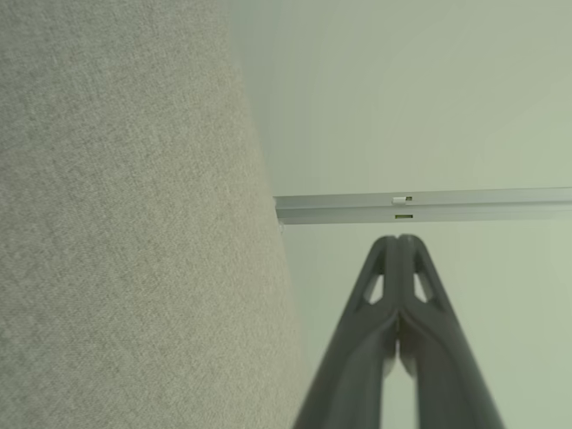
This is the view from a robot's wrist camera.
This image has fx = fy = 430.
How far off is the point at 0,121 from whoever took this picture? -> 16.5 centimetres.
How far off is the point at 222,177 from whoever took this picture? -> 31.4 centimetres.
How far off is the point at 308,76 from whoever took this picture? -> 66.5 centimetres.
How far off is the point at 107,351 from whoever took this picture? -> 20.4 centimetres.
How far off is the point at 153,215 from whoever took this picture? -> 23.9 centimetres.
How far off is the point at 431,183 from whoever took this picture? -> 68.8 centimetres.
